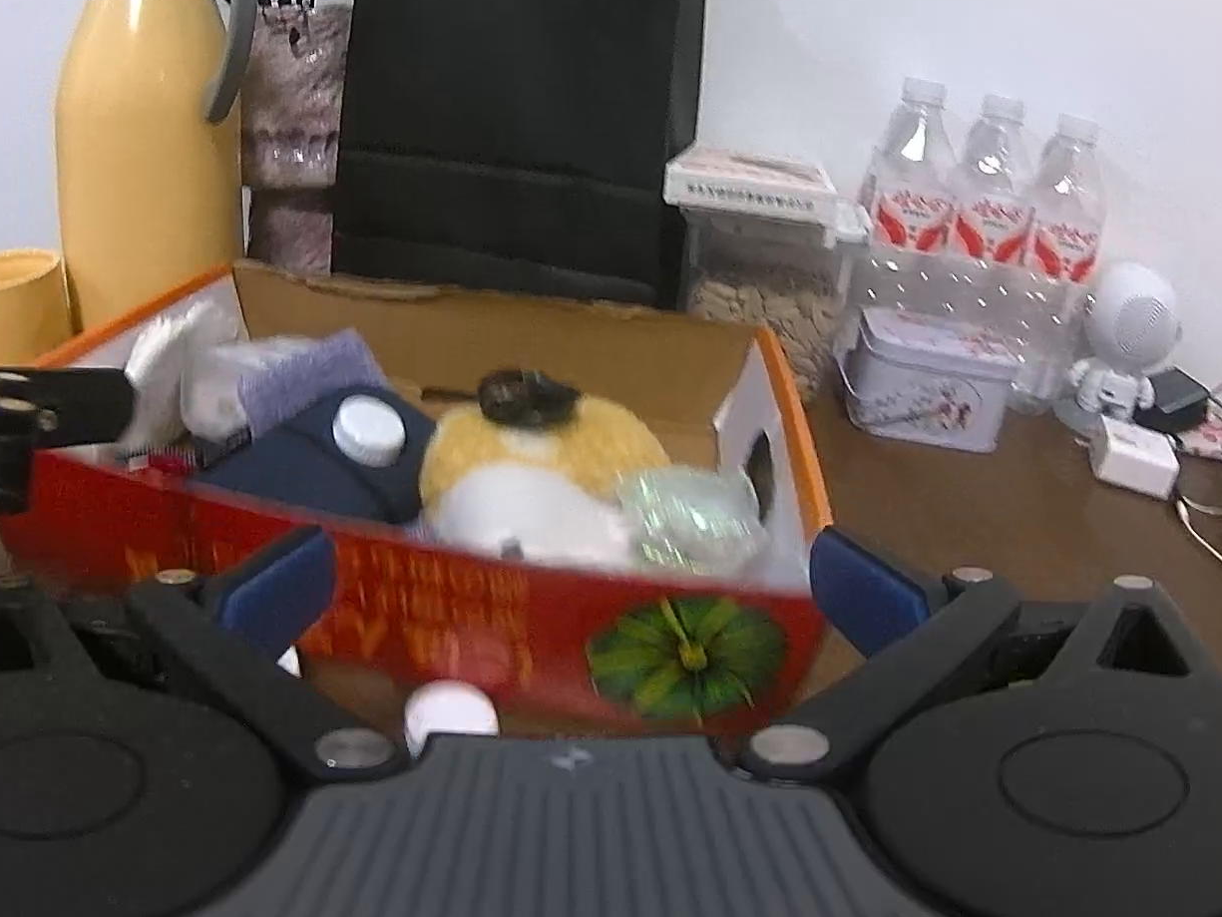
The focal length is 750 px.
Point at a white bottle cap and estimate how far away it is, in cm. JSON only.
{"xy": [369, 431], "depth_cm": 30.2}
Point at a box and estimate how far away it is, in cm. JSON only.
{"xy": [419, 612], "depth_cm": 21.4}
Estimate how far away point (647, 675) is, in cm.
21.2
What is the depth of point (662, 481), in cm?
27.4
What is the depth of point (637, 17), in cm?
43.2
